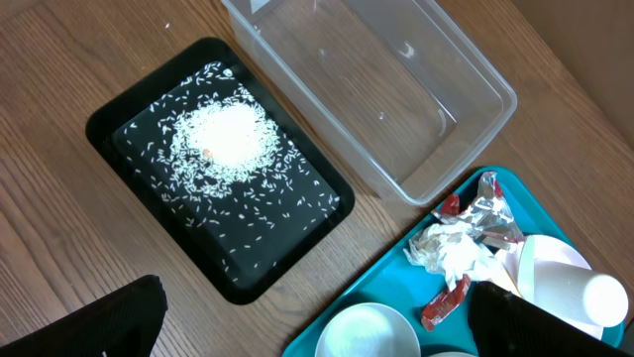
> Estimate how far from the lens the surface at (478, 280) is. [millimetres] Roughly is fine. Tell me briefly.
404 millimetres from the camera.
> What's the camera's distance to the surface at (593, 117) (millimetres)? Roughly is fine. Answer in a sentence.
It's about 496 millimetres away.
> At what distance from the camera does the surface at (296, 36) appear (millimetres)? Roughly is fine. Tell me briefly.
About 438 millimetres from the camera.
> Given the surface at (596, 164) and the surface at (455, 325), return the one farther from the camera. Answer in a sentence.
The surface at (596, 164) is the farther one.
